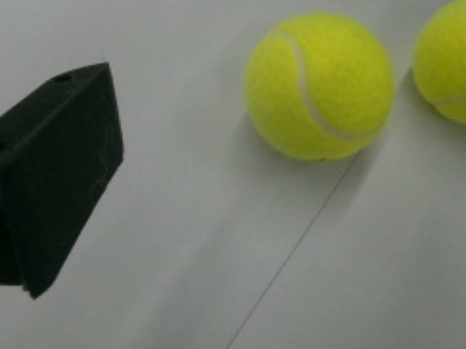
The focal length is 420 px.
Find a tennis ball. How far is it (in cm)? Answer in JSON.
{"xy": [319, 73], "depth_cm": 16.0}
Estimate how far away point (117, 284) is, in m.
0.169
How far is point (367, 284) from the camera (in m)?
0.186
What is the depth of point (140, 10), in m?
0.236
